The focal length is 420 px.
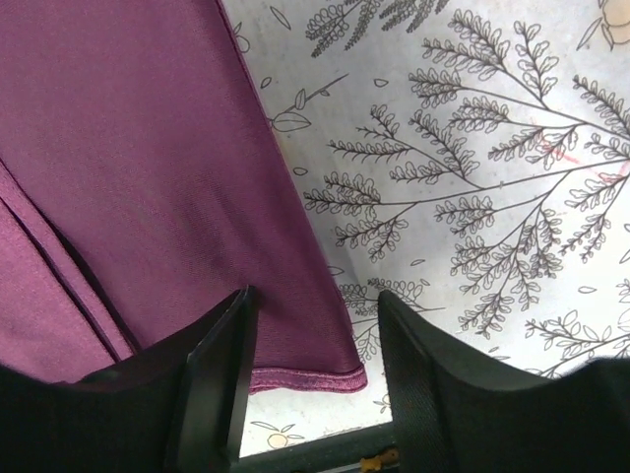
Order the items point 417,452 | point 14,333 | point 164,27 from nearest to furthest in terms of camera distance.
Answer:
point 417,452 < point 164,27 < point 14,333

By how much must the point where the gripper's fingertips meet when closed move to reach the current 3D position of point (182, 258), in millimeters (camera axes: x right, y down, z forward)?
(-48, -12, 4)

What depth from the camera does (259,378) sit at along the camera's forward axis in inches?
6.32

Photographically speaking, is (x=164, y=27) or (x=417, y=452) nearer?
(x=417, y=452)

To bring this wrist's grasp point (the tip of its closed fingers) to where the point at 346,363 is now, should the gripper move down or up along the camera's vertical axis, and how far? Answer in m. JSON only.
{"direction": "down", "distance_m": 0.024}

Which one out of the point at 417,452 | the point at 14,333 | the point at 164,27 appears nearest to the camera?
the point at 417,452

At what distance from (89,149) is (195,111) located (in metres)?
0.042

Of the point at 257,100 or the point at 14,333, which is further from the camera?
the point at 14,333

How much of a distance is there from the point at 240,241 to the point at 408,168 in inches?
2.42

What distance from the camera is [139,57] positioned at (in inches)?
5.27

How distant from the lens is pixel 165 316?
0.162m

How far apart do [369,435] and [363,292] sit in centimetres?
6.4

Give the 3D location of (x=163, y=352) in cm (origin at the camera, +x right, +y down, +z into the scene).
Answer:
(-3.2, 2.4, 8.8)

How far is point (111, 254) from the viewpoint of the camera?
6.16 inches

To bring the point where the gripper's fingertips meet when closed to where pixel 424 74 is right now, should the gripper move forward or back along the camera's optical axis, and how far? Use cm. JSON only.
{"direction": "back", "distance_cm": 2.1}

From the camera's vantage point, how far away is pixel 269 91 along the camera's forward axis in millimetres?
135

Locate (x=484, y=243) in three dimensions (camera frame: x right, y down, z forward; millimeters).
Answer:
(57, 3, 142)

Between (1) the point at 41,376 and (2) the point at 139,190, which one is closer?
(2) the point at 139,190

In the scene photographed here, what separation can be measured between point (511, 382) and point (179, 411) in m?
0.053

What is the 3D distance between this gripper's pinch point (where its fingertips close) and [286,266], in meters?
0.014

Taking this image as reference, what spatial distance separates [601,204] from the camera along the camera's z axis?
5.25 inches

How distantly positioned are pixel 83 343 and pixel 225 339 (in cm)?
10.0

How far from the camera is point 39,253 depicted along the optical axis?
160mm

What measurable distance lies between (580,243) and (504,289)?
28 millimetres

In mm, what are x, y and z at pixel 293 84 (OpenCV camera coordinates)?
(-7, -48, 134)

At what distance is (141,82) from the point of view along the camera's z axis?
0.136m

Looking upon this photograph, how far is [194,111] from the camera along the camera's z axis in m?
0.136
